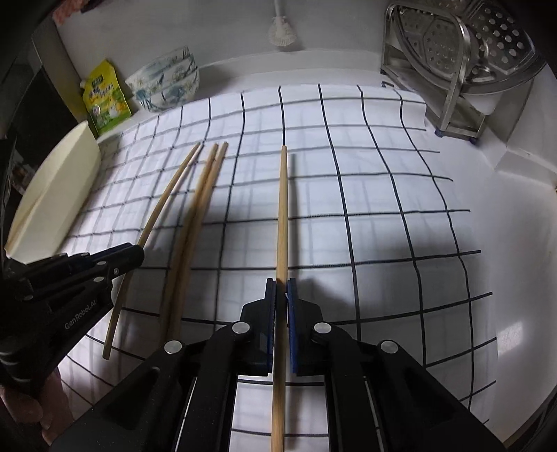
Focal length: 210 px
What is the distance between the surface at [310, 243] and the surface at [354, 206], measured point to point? 4.6 centimeters
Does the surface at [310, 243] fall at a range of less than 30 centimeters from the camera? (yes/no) yes
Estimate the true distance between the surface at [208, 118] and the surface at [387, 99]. 21.9 centimeters
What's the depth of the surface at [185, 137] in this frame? 23.2 centimeters
